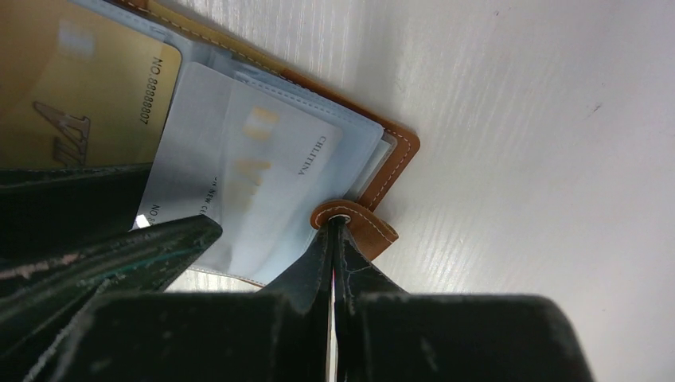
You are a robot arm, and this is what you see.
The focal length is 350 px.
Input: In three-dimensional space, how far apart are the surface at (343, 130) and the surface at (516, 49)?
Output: 6.4 centimetres.
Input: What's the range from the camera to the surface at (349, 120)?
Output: 12.0 centimetres.
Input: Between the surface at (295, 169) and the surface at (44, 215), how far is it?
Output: 7.8 centimetres.
